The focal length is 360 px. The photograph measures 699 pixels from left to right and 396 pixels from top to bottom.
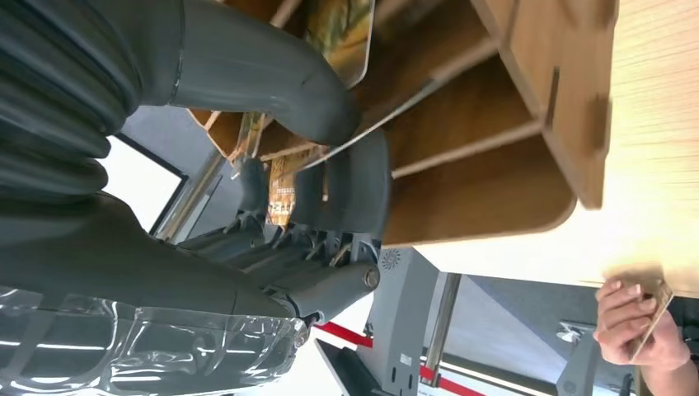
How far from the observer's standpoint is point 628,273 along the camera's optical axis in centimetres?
37.9

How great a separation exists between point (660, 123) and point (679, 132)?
0.043 ft

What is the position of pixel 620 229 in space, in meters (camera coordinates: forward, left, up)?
(0.317, -0.245, -0.024)

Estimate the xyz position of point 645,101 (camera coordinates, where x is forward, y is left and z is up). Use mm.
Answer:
(204, -172, 59)

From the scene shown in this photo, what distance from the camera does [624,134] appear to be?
0.745 ft

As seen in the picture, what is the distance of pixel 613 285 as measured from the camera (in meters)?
0.390

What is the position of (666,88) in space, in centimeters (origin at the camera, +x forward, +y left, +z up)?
(19.3, -17.5, 6.3)

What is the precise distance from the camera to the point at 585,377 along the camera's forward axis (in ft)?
7.385

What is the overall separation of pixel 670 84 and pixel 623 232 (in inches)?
6.83

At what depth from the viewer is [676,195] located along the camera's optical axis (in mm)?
257

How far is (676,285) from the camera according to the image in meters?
0.364

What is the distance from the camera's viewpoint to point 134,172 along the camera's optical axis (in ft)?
6.698

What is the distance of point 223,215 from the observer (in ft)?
8.680

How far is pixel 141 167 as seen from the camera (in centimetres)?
206.7

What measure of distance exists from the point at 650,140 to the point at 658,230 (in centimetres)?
12.2
